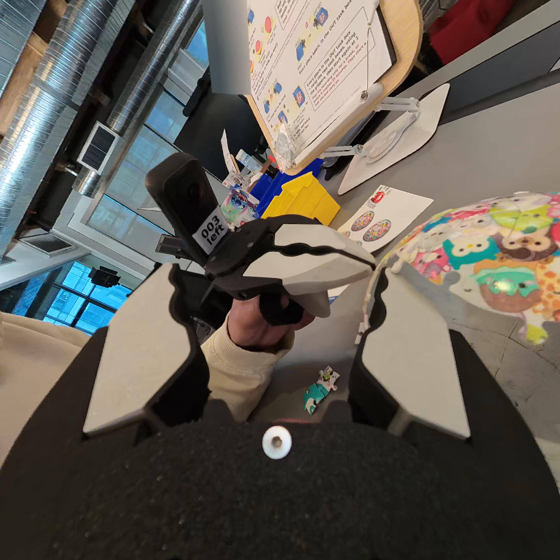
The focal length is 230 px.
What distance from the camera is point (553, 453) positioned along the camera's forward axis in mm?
126

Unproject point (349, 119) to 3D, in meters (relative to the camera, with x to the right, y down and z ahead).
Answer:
(0.109, -0.250, 0.366)

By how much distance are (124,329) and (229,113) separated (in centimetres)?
406.9

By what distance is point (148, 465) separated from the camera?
1.79 inches

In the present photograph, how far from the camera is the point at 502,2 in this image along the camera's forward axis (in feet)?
5.193

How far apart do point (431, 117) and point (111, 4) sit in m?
3.632

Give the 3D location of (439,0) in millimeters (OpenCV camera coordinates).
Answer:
(1640, -2874, 2413)

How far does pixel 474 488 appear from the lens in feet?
0.152

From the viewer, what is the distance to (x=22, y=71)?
269.1 centimetres

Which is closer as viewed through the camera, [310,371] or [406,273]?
[406,273]

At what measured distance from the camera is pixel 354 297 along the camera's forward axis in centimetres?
32.9

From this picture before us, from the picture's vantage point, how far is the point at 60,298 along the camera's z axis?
15.579 feet

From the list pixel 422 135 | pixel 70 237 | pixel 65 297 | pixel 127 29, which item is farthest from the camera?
pixel 65 297

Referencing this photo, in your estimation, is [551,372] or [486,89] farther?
[486,89]

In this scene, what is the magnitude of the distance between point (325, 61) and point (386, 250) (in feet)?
1.011

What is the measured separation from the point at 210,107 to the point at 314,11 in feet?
12.109

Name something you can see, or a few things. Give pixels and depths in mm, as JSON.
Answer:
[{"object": "propped instruction sheet", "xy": [309, 69], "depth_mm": 387}]

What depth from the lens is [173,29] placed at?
11.382 ft
